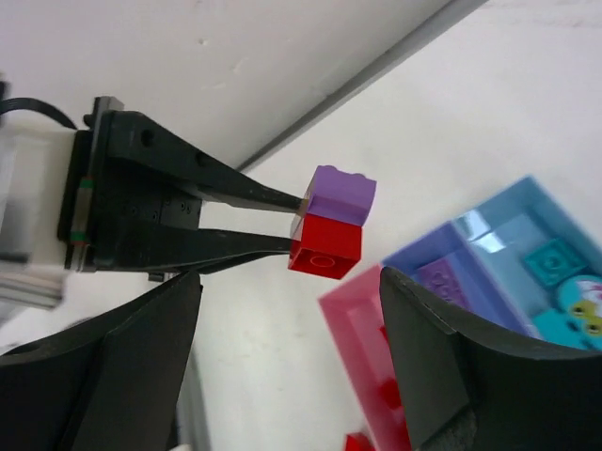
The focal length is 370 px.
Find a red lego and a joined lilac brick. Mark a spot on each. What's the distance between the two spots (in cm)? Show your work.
Red lego: pixel (326, 244), depth ≈ 18.6 cm
Joined lilac brick: pixel (340, 196), depth ≈ 18.5 cm
Offset across the image ≈ 2.5 cm
Depth offset = 18.6 - 18.5 = 0.1 cm
Straight-line distance = √(offset across the image² + depth offset²) = √(2.5² + 0.1²) = 2.5 cm
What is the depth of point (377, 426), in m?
0.31
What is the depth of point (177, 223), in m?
0.22
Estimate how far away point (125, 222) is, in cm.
15.8
